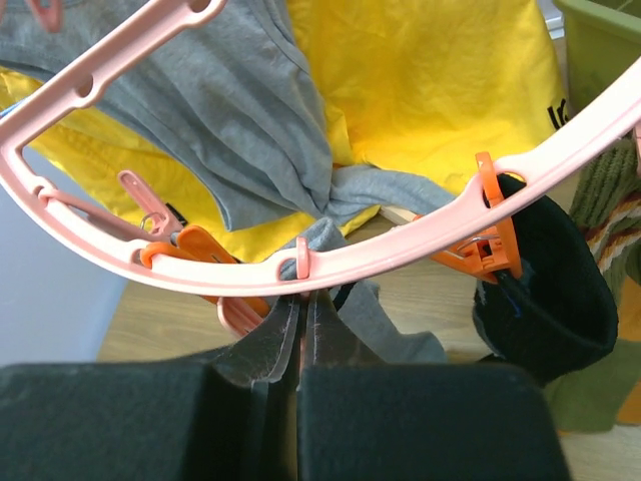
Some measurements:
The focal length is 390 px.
| farther target (the spot at pixel (352, 166), the spot at pixel (247, 90)) | The spot at pixel (352, 166). |
| the spot at pixel (405, 209) depth | 46.5 cm. |
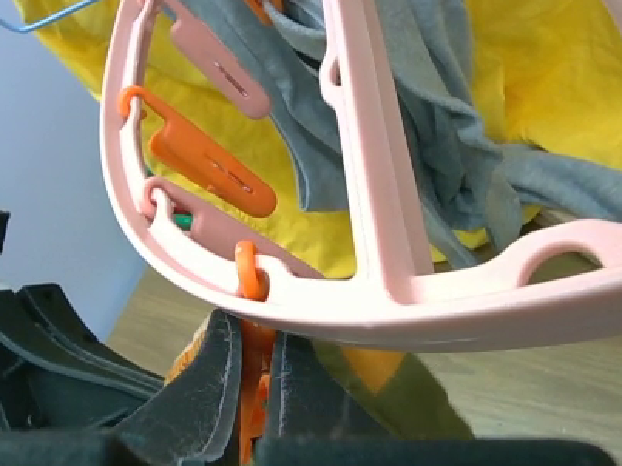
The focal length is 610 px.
| farther target (the spot at pixel (553, 411), the spot at pixel (383, 256)) | The spot at pixel (553, 411). |
| the spot at pixel (525, 64) depth | 50.8 cm. |
